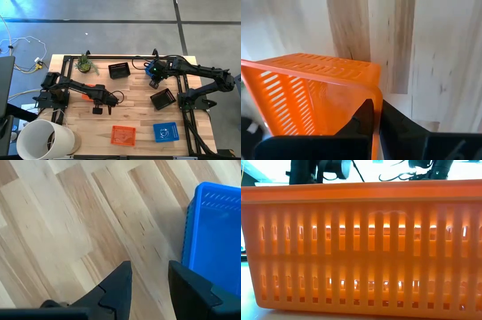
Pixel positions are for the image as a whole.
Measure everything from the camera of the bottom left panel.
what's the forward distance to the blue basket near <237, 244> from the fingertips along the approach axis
173 millimeters.
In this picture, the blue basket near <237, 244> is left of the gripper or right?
Right.
